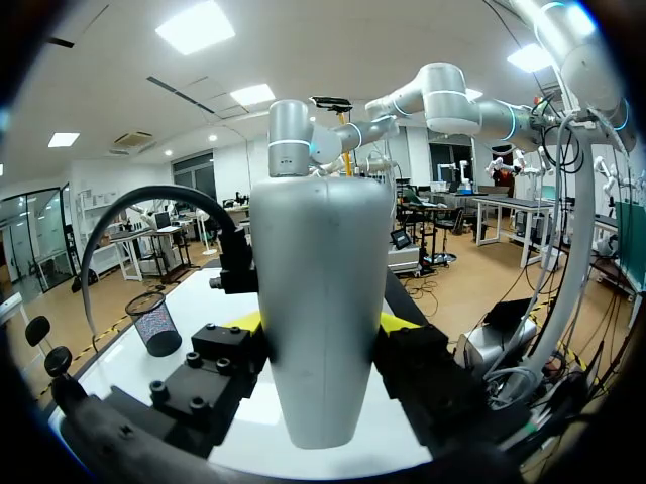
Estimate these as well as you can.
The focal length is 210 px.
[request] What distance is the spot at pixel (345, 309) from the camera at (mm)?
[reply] about 74 mm
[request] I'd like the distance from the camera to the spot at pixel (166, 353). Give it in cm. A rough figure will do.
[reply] about 26 cm
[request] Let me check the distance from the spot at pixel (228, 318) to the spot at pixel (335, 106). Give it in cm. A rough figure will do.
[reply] about 158 cm
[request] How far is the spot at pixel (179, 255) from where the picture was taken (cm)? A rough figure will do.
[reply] about 310 cm
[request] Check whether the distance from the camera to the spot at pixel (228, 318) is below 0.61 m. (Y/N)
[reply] Y
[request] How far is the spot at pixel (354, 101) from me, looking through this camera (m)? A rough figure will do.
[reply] about 3.44 m
